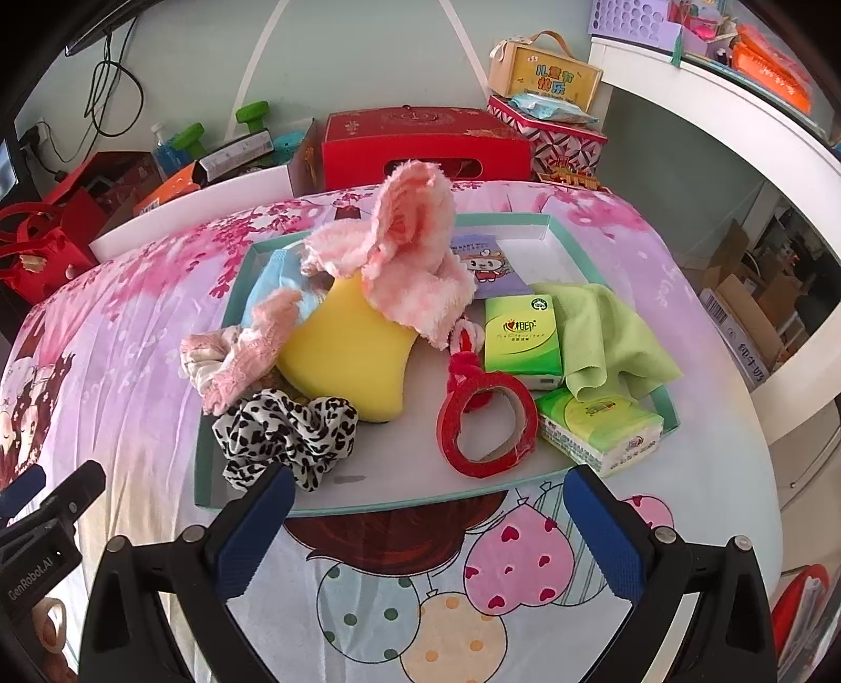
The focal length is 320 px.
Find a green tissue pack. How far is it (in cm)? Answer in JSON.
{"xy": [521, 328], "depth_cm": 19.7}
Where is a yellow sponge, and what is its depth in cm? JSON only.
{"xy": [346, 352], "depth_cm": 17.2}
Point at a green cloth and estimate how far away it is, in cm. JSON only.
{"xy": [611, 354], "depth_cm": 16.1}
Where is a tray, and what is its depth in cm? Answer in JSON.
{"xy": [395, 465], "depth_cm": 17.9}
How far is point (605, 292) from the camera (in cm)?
19.4
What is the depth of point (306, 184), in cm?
42.7
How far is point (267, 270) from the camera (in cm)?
22.3
